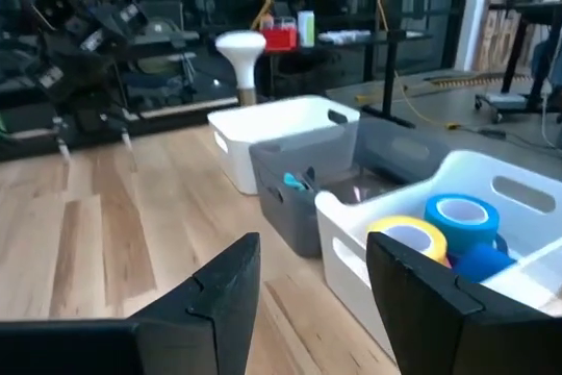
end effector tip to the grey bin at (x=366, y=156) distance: 0.392 m.
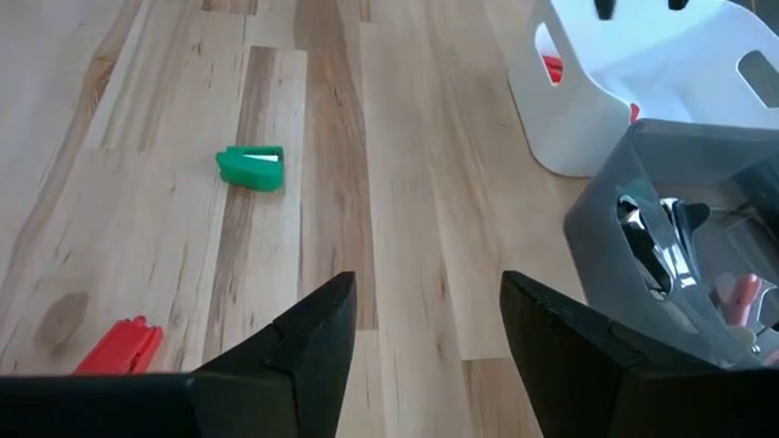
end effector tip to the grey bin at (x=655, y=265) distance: 0.143 m.
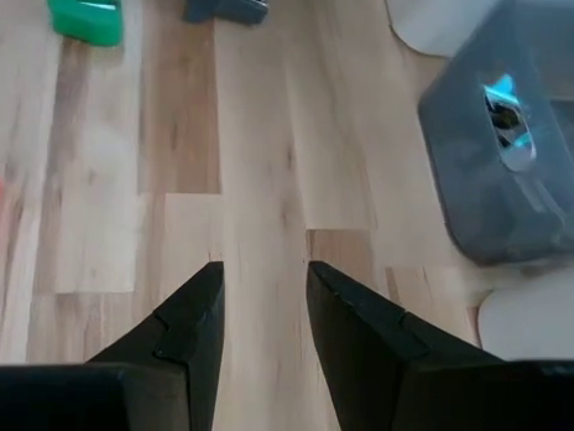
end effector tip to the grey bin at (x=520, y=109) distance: 0.158 m.
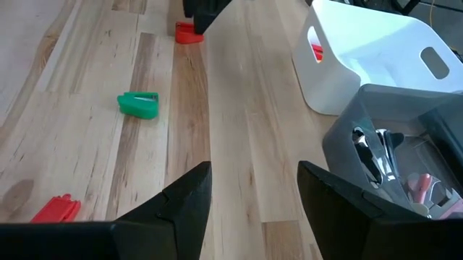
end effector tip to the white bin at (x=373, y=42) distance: 0.365 m.
